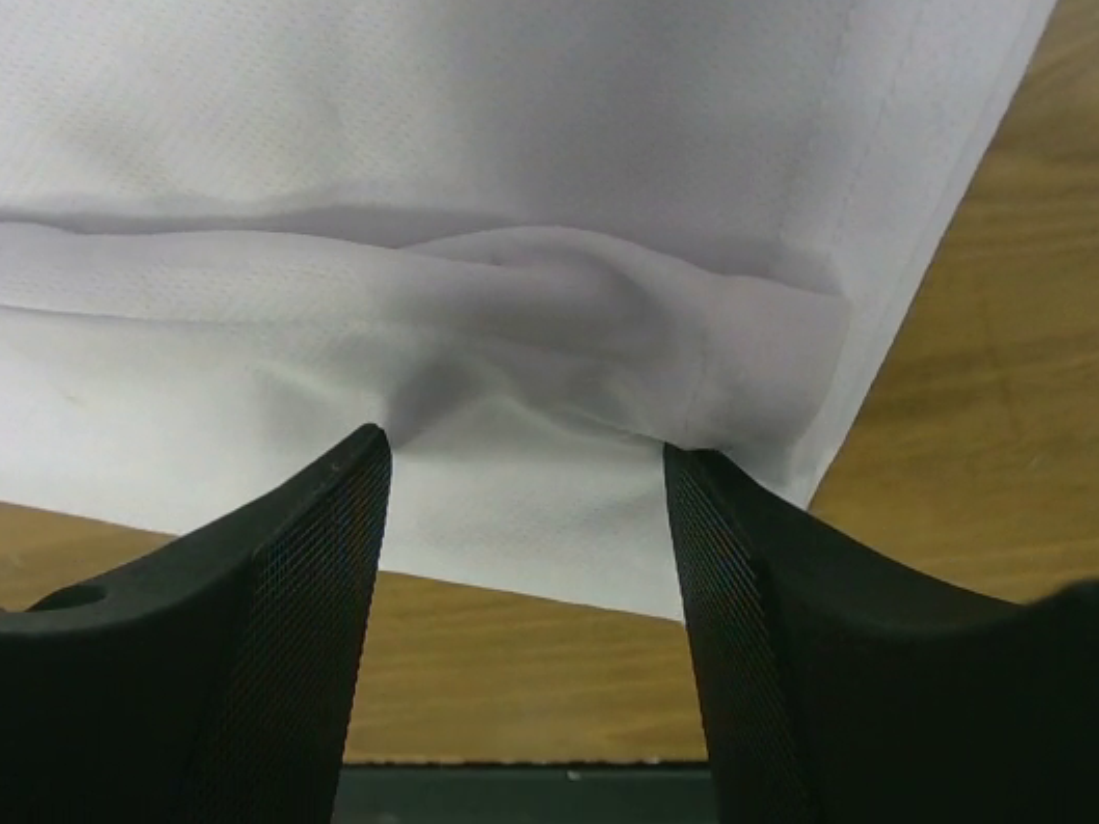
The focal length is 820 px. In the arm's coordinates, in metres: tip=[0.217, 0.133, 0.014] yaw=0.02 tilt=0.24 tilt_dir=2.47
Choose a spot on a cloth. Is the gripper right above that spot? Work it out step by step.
Cloth: pixel (429, 81)
Where the gripper would land: (525, 434)
Error right in the image ~ -0.011 m
Error up in the image ~ 0.067 m
Image right, in the arm's axes = (cos(yaw), sin(yaw)) = (cos(0.02), sin(0.02)) = (1.000, 0.020)
Image up, in the arm's axes = (-sin(yaw), cos(yaw)) = (-0.020, 1.000)
Move = error right * image right + error up * image up = -0.011 * (1.000, 0.020) + 0.067 * (-0.020, 1.000) = (-0.012, 0.067) m
Target = tip + move = (0.217, 0.133) + (-0.012, 0.067) = (0.205, 0.200) m
Length of the move = sqrt((-0.012)**2 + 0.067**2) = 0.068 m
Lined up (within 0.02 m)? 0.068 >= 0.02, so no
